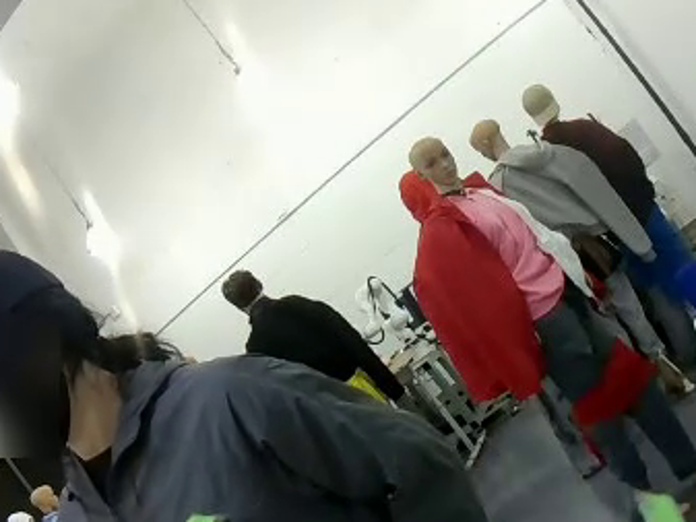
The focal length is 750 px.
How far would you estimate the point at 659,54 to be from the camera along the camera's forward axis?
10.630ft

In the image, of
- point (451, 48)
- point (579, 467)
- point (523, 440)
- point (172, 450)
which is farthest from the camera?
point (451, 48)

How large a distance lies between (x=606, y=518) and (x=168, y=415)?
2158mm

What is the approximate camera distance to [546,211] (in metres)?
3.022

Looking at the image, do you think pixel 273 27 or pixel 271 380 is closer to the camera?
pixel 271 380

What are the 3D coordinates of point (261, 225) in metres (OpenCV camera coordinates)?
(-0.637, -0.260, 5.430)

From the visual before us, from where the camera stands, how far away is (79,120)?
5591mm

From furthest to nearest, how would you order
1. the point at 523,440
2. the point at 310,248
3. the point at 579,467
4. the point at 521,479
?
the point at 310,248, the point at 523,440, the point at 521,479, the point at 579,467

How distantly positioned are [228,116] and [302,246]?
110.2 cm

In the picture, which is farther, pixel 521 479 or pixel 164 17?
pixel 164 17

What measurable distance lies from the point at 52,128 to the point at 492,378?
15.292ft

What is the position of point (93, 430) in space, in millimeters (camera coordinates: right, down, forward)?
(-308, 200, 845)

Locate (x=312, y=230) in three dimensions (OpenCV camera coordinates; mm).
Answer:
(-253, -223, 5327)

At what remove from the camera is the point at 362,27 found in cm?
499.9

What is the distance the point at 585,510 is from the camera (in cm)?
266.0

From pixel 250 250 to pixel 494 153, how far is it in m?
2.772

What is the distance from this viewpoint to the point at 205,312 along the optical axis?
564.0cm

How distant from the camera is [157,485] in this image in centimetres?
81.2

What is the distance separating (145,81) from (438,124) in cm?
222.8

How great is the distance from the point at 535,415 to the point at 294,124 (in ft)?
8.597

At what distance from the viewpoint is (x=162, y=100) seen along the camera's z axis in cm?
540.8

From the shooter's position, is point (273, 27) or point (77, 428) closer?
point (77, 428)

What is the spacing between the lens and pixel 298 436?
2.621 ft
